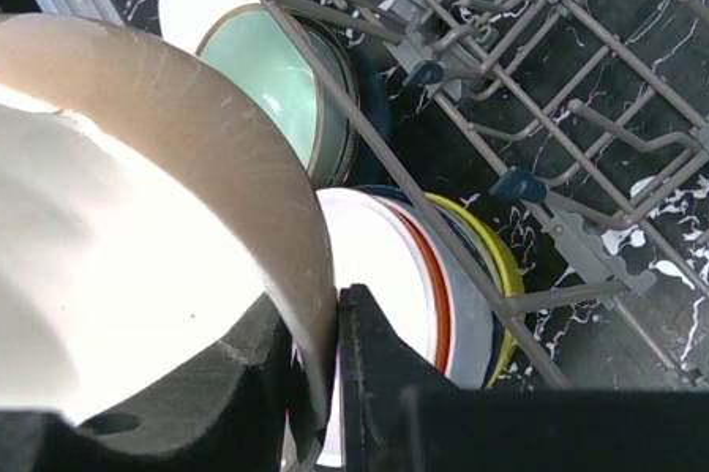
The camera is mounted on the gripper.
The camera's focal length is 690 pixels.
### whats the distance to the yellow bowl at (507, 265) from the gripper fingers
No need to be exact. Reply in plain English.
That's about 19 cm.

